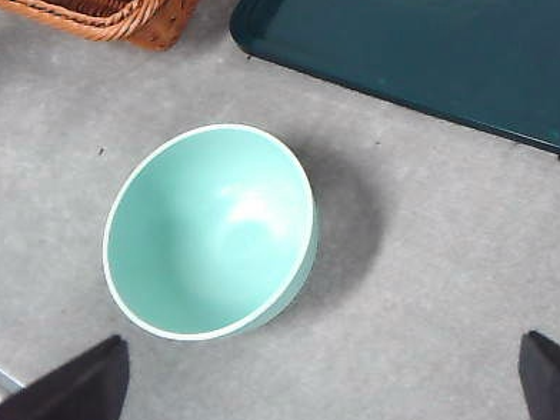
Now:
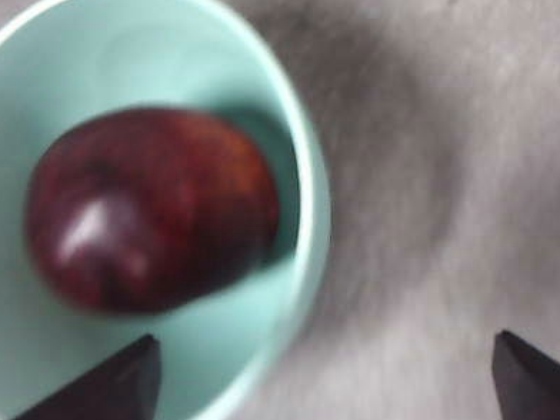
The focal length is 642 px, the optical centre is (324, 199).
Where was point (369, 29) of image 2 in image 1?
[336, 155]
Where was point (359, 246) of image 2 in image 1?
[331, 261]
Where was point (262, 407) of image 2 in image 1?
[277, 350]
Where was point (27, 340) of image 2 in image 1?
[158, 300]
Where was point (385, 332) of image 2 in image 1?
[344, 303]
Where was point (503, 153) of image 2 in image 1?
[402, 211]
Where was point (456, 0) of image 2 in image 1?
[379, 142]
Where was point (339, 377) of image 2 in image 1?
[320, 329]
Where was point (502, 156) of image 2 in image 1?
[402, 213]
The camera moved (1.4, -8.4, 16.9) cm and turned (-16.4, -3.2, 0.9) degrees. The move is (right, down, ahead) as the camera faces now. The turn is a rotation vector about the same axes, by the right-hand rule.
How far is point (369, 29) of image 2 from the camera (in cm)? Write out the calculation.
Same point in image 1: (336, 155)
Lens distortion: small
Corrected for the turn = (336, 155) rotated by (16.4, 3.2, -0.9) degrees = (372, -40)
Disparity in y = -40 - 29 = -69 px
Pixels from centre = -40 - 199 = -239 px
Depth = (focal length · move down - pixels from centre · move ahead) / disparity = (642 · (-8.4) - (-239) · 16.9) / (-69) = (-5392.8 - (-4039.1)) / (-69) = -1353.7 / (-69) = 19.6 cm
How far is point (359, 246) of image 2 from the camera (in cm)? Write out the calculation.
Same point in image 1: (331, 261)
Lens distortion: small
Corrected for the turn = (331, 261) rotated by (16.4, 3.2, -0.9) degrees = (367, 75)
Disparity in y = 75 - 246 = -171 px
Pixels from centre = 75 - 199 = -124 px
Depth = (focal length · move down - pixels from centre · move ahead) / disparity = (642 · (-8.4) - (-124) · 16.9) / (-171) = (-5392.8 - (-2095.6)) / (-171) = -3297.2 / (-171) = 19.3 cm
